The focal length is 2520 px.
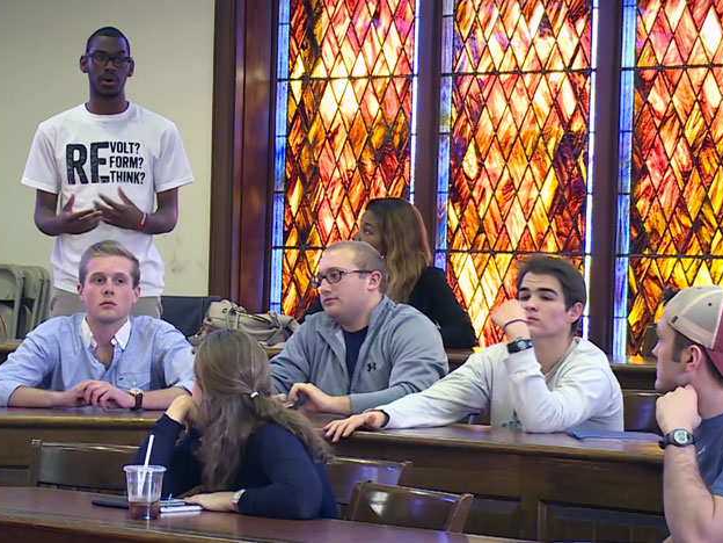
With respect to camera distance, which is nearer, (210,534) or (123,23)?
(210,534)

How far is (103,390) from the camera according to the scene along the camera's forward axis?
6.99m

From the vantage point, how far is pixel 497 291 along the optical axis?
41.1ft

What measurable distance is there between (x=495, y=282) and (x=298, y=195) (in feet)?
4.40

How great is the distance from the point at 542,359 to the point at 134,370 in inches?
51.5

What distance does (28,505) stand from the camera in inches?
186

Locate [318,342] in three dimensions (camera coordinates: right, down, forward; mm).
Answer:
(-134, 220, 7783)

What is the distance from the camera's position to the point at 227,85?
13013mm

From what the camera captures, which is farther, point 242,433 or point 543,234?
point 543,234

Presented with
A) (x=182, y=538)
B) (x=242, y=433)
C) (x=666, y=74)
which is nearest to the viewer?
(x=182, y=538)

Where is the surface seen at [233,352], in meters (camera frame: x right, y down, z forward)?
(-0.27, 0.17, 5.35)

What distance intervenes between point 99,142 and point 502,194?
4.26 meters

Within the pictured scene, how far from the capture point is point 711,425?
476 centimetres

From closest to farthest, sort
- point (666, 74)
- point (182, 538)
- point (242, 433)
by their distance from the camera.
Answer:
point (182, 538), point (242, 433), point (666, 74)

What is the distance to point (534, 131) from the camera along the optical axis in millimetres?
12348

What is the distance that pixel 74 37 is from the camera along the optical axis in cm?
1351

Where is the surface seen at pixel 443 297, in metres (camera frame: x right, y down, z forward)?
(0.31, 0.10, 9.51)

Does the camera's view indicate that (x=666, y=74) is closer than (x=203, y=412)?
No

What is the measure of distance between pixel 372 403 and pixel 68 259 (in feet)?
5.88

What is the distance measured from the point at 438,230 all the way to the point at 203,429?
7431mm

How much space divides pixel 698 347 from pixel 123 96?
4.29m

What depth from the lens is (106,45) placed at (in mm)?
8451

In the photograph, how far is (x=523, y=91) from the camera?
12.4 m
